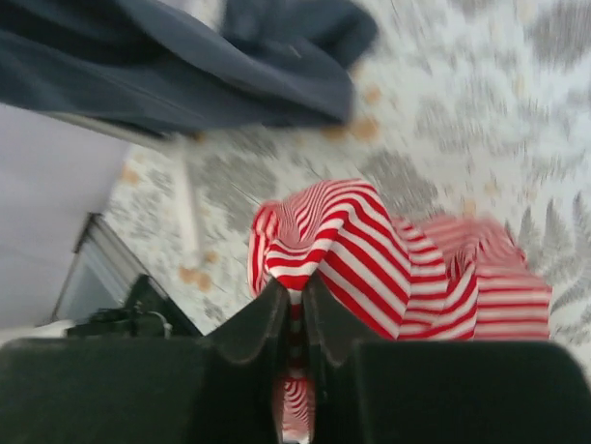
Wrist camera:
(1) Depth estimate for the surface at (185, 17), please. [inches]
Solution: 11.7 inches
(2) Need depth of the surface at (304, 149) from the camera. [inches]
Solution: 19.2 inches
(3) From where the camera is, is the surface at (216, 216) the more distant one compared to the surface at (436, 290)? True or false?
Solution: true
(4) Tell me the distance between the camera and the surface at (293, 177). [inches]
Solution: 19.4 inches
